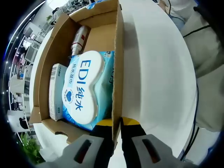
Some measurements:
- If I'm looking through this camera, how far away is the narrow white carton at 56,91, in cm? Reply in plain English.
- From the viewpoint of this photo, the narrow white carton at 56,91 is 10.8 cm away.
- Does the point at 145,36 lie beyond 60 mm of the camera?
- yep
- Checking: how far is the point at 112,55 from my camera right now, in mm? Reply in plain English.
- From the viewpoint of this photo, the point at 112,55 is 105 mm away.
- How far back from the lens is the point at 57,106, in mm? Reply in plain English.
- The depth of the point at 57,106 is 106 mm.
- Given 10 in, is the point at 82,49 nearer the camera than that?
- yep
